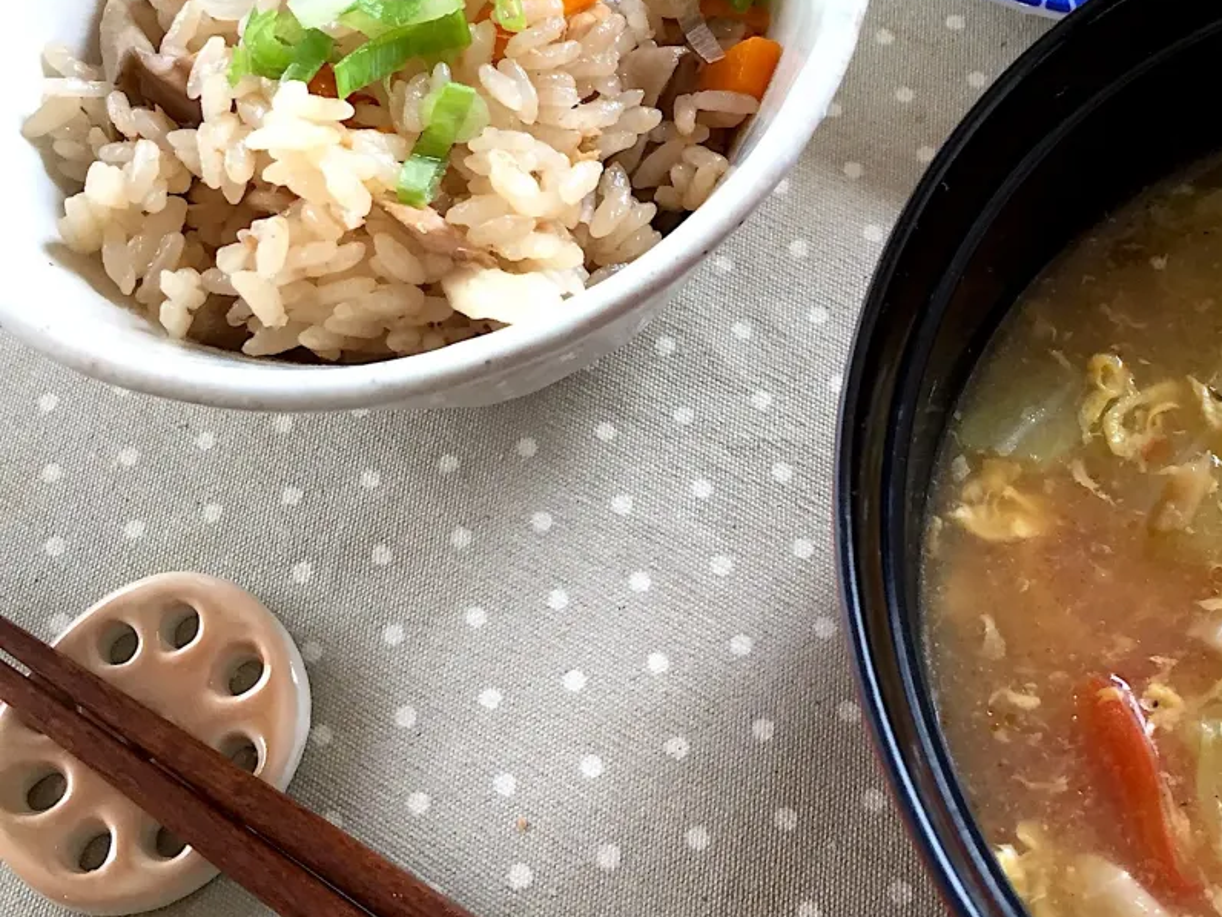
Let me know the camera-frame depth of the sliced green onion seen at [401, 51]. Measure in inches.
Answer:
~10.8 inches
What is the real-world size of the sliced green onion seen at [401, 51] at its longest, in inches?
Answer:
~0.7 inches
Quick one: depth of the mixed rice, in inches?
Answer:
~10.6 inches
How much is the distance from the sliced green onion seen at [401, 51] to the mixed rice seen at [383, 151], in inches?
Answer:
~0.5 inches
